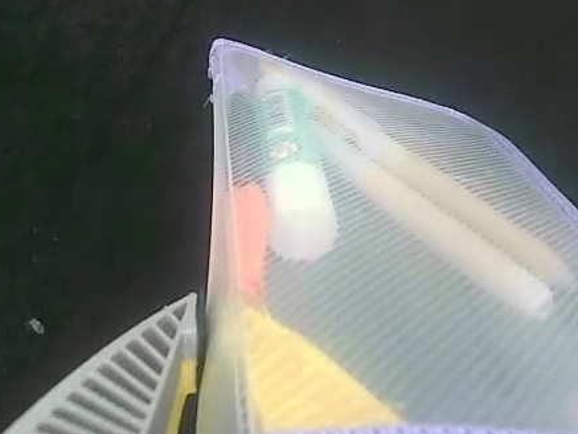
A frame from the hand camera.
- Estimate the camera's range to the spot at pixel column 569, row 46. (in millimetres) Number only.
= 316
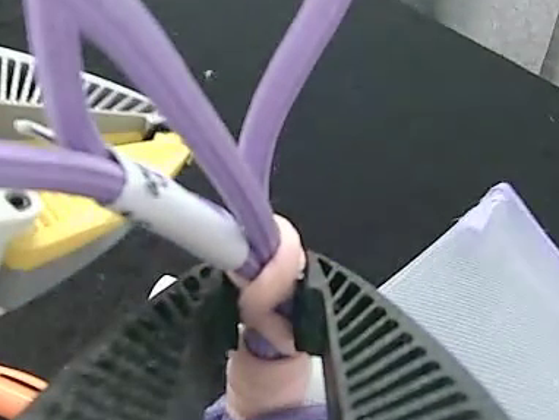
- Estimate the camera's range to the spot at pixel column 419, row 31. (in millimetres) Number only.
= 448
